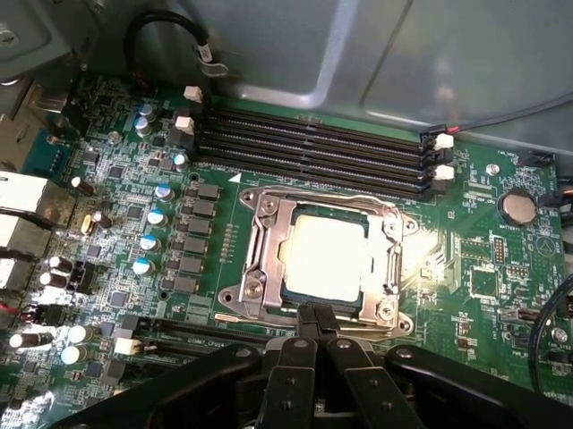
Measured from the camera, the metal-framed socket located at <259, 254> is 0.184 metres away.
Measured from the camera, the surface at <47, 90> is 0.185 metres away.
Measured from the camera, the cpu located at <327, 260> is 0.183 metres away.
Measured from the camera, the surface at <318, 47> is 0.177 metres away.
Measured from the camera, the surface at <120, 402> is 0.077 metres away.
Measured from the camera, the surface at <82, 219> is 0.186 metres away.
